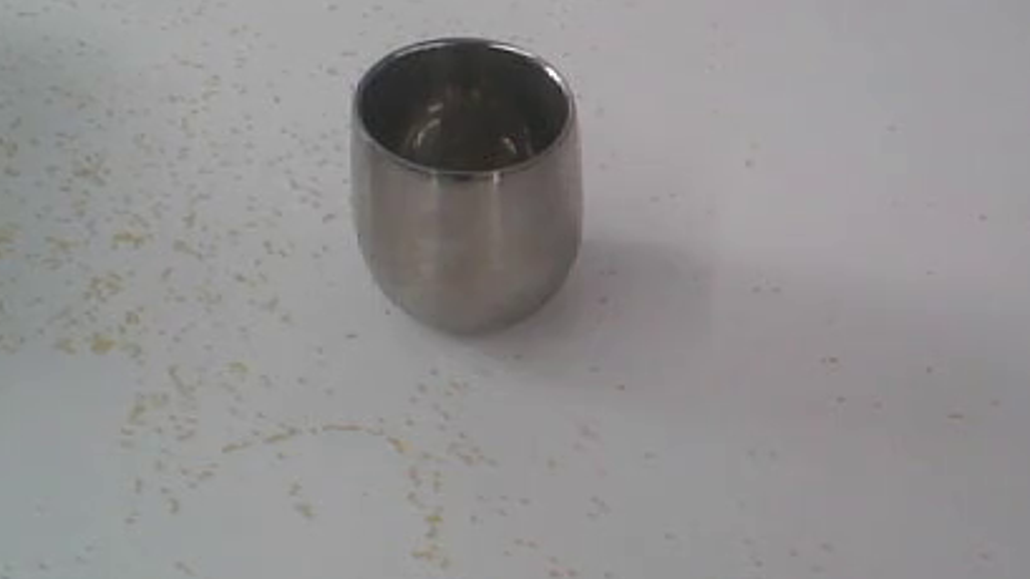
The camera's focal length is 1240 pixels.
1. Say the depth of the small steel cup. Spell it out.
forty-two centimetres
2. Can I get the width of the small steel cup? Spell it out.
seven centimetres
